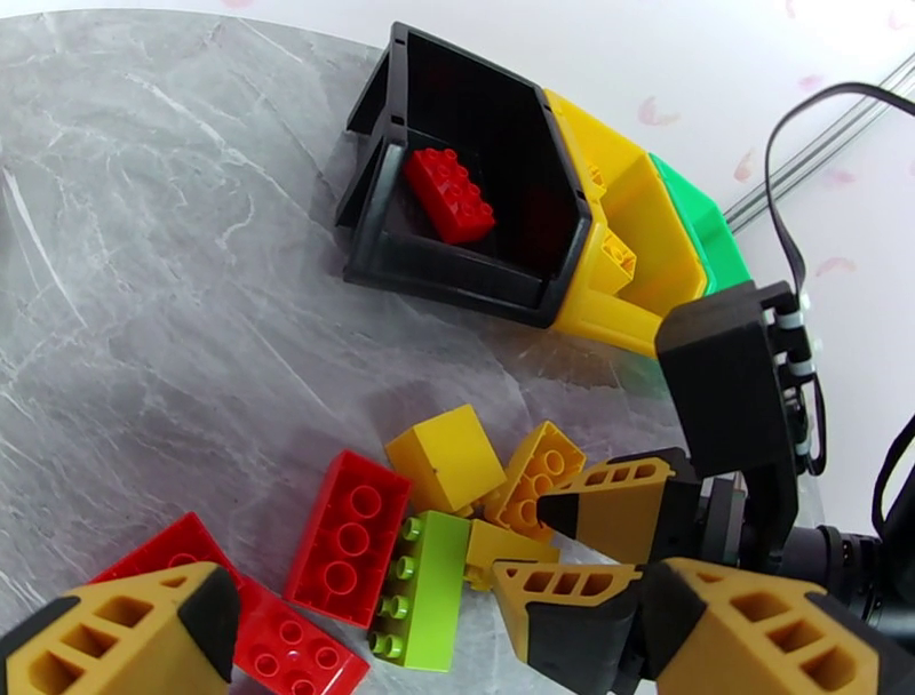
Comparing the gripper with the yellow bin seen at 606,314, is the gripper the one farther to the right? Answer yes or no.
no
Imagine sliding the red brick seen at 450,194 to where the yellow bin seen at 606,314 is: how far left/right, up/down and forward/back does it go, by the camera's axes? [centimetres]
9.4 centimetres right, 7.2 centimetres down and 0.2 centimetres back
Moving the black bin seen at 458,280 horizontally to reach the yellow bin seen at 606,314: right or left?
right
